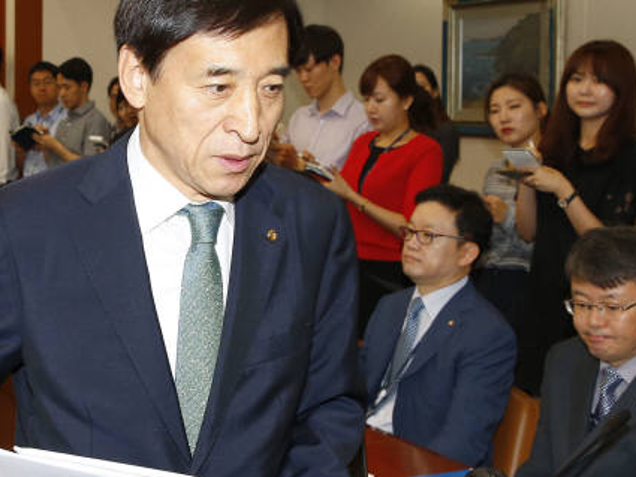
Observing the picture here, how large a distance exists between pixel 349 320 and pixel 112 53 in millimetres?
6659

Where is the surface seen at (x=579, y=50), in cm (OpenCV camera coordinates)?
(79, -57, 325)

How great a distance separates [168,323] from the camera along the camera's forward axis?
49.2 inches

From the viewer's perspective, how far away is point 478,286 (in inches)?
165

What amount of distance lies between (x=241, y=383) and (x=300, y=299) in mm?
128

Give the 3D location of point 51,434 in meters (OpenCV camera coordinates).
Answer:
(-0.29, 0.22, 1.18)

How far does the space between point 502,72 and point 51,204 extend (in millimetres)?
5652

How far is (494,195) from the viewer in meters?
4.25

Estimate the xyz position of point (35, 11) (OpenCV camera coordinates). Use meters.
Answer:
(-1.92, -1.54, 7.39)

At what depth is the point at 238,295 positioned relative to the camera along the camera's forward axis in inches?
48.9

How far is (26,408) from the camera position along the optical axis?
1.24 m

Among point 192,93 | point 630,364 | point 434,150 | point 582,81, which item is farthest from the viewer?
point 434,150

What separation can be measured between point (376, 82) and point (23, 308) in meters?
2.98

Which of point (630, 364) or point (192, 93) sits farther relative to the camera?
point (630, 364)

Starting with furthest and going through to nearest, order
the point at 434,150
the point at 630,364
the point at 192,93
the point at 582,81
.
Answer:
the point at 434,150 → the point at 582,81 → the point at 630,364 → the point at 192,93

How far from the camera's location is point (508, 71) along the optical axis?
6.52 meters

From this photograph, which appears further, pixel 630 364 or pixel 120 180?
pixel 630 364

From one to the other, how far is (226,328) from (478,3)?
589cm

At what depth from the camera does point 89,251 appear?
3.94 feet

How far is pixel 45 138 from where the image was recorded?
606 cm

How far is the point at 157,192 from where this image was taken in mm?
1269

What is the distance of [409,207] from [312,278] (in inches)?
105

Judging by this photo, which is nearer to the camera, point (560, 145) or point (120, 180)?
point (120, 180)
